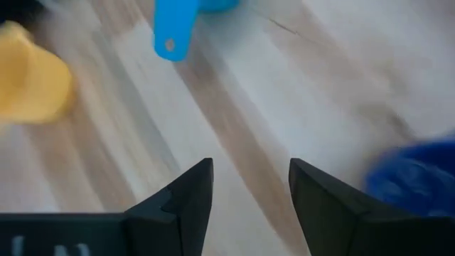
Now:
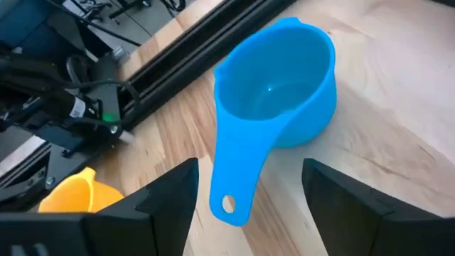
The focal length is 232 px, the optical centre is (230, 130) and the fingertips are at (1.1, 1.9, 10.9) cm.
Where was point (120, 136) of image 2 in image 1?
[43, 2]
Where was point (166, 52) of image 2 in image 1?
out of view
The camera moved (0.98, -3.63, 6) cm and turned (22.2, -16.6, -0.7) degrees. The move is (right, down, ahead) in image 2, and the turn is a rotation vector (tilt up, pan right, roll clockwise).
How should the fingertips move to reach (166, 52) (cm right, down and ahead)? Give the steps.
Same point in image 1: out of view, so can't triangulate
Estimated depth ≈ 31.1 cm
Right of the camera = (x - centre x) * depth / focal length = (166 - 230) * 31.1 / 232 = -8.6 cm
Down from the camera = (y - centre y) * depth / focal length = (52 - 130) * 31.1 / 232 = -10.5 cm
From the fingertips = (right, down, depth) - fingertips = (-8.6, -10.5, 31.1) - (1.1, 1.9, 10.9) = (-9.7, -12.4, 20.2) cm
Would closing now pinch that exact spot? no
